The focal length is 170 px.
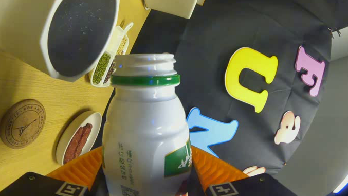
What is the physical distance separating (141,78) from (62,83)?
25.1 centimetres

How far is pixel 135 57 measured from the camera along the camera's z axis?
0.081m

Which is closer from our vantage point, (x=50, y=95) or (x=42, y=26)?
(x=42, y=26)

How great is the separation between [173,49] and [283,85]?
64.3cm

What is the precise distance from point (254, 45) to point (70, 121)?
84.4 centimetres

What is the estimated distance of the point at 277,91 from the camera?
78.3 cm

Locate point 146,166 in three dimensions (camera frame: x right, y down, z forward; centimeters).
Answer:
(-1.3, 4.3, 8.5)

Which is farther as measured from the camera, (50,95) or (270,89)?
(270,89)

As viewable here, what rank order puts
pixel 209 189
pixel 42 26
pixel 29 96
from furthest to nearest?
pixel 29 96 > pixel 209 189 > pixel 42 26

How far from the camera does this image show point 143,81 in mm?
81

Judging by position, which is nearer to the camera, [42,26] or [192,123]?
[42,26]

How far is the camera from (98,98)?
45.7 centimetres

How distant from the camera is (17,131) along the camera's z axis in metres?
0.157

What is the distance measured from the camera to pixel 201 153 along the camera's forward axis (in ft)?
0.424

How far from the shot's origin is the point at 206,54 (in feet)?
2.373

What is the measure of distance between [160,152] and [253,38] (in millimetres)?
856

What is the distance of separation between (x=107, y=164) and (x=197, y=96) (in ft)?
2.181

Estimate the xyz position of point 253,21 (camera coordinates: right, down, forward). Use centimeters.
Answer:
(43.7, -43.9, 72.8)

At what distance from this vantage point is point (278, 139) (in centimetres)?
82.0

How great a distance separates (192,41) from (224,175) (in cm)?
70.5

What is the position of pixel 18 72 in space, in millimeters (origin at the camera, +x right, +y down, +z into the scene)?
(-186, -29, 137)

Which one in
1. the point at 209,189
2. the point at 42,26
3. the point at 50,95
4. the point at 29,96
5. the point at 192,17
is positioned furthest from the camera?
the point at 192,17

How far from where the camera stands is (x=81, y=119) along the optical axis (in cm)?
34.1
